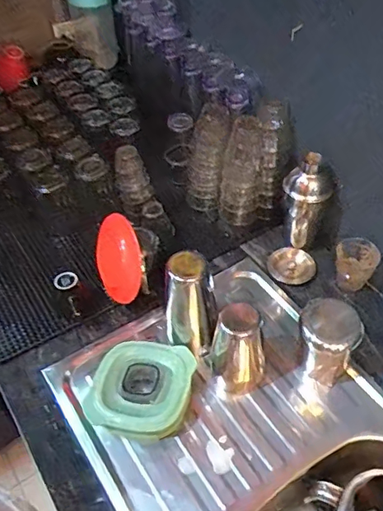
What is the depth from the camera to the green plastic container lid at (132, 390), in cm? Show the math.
Opposite edges: (83, 400), (190, 400)
Physical size across the line of sight ≈ 15.4 cm
Apparent size = 190 − 83 = 107 px
Focal length ≈ 480 px
Depth = focal length × physical size ÷ apparent size = 480 × 15.4 ÷ 107 = 69.1 cm
